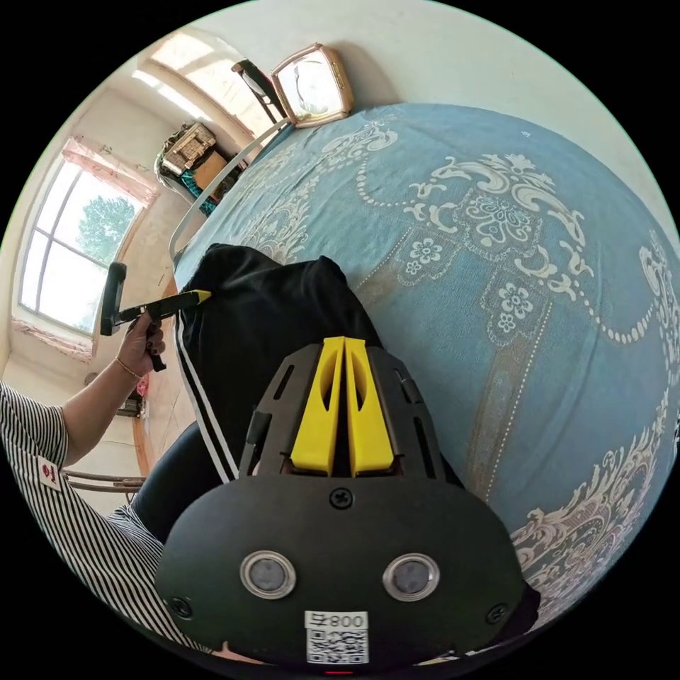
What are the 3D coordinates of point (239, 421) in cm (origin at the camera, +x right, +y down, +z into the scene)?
(-18.9, 14.0, 31.9)

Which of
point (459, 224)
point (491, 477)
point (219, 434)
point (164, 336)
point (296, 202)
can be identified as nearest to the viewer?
point (491, 477)

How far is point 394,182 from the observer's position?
0.329 meters

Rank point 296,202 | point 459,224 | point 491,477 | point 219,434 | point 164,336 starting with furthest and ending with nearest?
point 164,336 → point 296,202 → point 219,434 → point 459,224 → point 491,477

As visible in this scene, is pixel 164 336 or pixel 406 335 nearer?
pixel 406 335

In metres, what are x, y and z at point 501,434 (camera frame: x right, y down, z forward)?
(0.180, 0.102, 0.170)

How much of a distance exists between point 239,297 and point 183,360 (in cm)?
22.8

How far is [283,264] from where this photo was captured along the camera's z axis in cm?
40.1

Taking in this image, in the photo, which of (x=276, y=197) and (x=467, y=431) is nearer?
(x=467, y=431)

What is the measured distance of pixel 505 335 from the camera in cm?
19.4

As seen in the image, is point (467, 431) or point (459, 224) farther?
point (459, 224)

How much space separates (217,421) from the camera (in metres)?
0.330

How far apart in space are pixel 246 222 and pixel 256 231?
13.3 centimetres

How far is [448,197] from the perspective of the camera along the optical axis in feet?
0.880

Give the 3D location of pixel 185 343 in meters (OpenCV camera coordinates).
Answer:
(-0.408, -0.003, 0.419)

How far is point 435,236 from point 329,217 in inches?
9.22

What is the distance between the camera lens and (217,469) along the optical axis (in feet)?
0.941

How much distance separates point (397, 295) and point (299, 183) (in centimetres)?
54.0

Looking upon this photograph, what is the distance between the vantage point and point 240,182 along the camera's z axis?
79.3 centimetres

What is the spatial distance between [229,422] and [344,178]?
2.027 feet

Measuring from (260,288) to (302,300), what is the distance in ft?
0.378

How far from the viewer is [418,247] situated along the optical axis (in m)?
0.274

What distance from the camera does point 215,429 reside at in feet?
1.067
